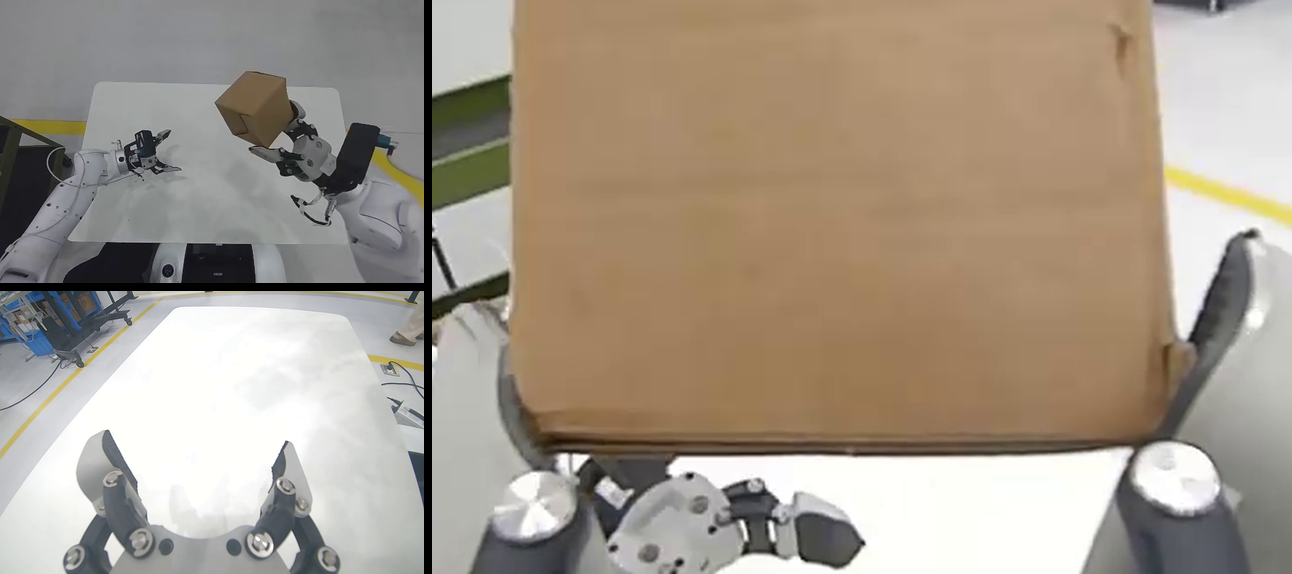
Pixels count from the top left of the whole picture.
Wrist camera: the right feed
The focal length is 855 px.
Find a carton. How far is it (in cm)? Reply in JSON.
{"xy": [827, 106], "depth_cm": 9.9}
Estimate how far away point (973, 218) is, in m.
0.10
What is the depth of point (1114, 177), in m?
0.09
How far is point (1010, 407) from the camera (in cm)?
9.4
